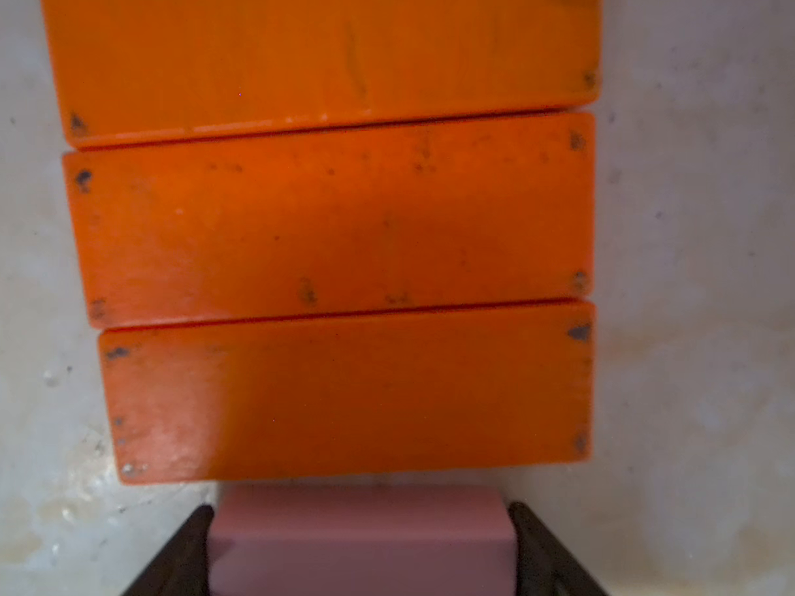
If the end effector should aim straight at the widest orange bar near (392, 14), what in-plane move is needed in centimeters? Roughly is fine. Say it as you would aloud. One centimetre right, nine centimetres up
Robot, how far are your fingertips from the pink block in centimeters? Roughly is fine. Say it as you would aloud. One centimetre
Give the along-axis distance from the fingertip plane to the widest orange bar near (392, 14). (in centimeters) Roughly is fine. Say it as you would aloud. Two centimetres
